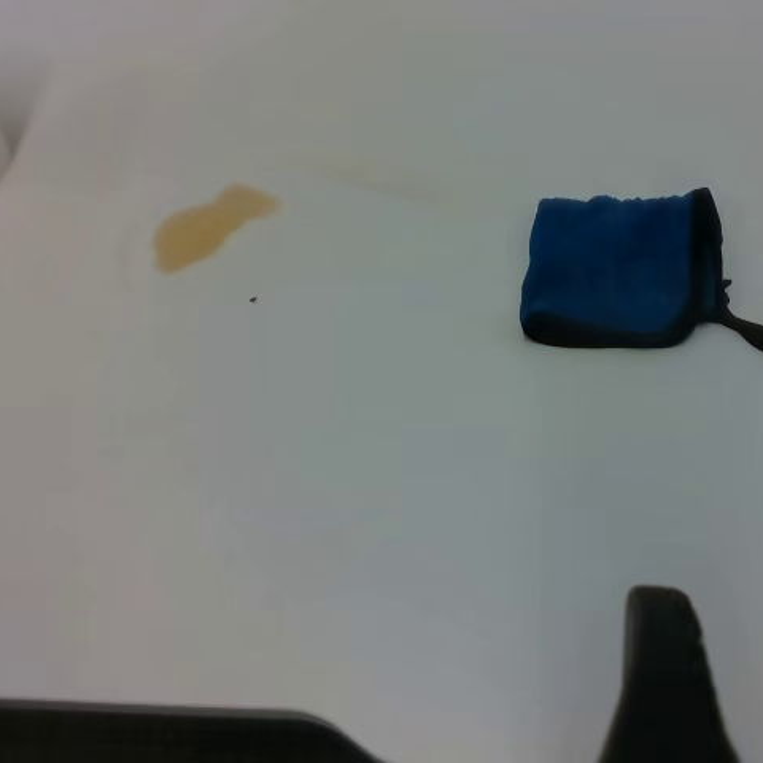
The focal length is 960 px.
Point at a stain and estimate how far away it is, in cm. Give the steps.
Position in the image: (194, 231)
Endpoints: (158, 252), (270, 196)
Size in pixels = sqrt((270 - 158)^2 + (252 - 196)^2) = 125 px
Actual size ≈ 8.0 cm
Depth = focal length * actual size / size in pixels = 960 * 8.0 / 125 = 61.4 cm
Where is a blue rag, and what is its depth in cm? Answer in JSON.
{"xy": [625, 274], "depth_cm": 58.3}
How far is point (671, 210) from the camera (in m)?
0.60
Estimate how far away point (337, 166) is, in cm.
65.5
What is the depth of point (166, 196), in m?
0.65
